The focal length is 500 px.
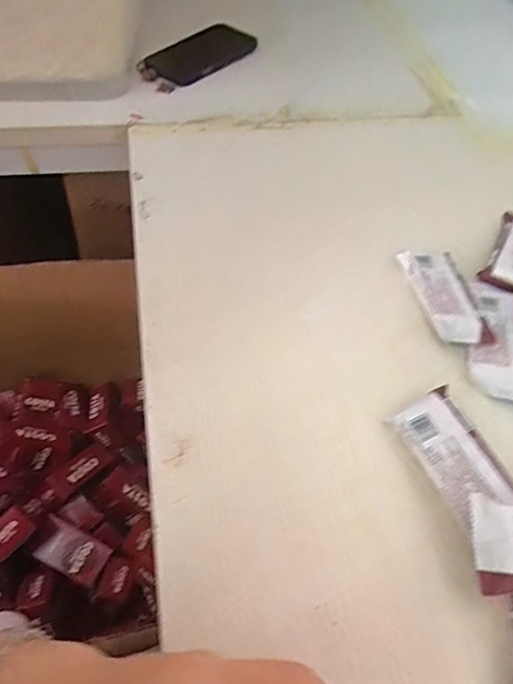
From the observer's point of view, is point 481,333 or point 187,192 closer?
point 481,333

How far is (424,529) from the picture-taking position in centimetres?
32.0

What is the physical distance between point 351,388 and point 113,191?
536 millimetres

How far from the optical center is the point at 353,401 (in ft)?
1.24

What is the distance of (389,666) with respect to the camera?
0.28m

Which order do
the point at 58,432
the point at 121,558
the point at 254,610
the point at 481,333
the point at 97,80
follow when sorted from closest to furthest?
the point at 254,610, the point at 481,333, the point at 97,80, the point at 121,558, the point at 58,432

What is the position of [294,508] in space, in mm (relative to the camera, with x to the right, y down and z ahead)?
(25, 110, 329)

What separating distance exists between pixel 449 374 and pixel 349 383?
80mm

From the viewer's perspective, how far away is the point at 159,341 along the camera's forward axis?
0.40 m

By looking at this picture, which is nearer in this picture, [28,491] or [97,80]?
[97,80]

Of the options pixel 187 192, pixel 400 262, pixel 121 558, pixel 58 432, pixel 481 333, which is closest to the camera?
pixel 481 333

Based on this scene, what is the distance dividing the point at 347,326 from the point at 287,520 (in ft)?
0.56

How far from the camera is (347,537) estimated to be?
31.6 cm

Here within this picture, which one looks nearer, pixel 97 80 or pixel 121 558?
pixel 97 80

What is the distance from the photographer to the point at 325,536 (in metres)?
0.32

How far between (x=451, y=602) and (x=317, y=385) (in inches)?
6.46

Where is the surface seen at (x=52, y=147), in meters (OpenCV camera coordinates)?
(-0.243, -0.232, 0.594)

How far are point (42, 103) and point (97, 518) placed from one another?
1.889 feet

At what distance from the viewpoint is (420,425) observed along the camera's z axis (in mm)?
346

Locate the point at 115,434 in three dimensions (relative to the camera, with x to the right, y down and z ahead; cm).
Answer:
(-23.0, 15.1, 81.2)

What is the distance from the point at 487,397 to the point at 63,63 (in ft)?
1.87

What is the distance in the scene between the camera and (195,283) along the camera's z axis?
0.43 metres

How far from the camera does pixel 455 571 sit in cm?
30.7
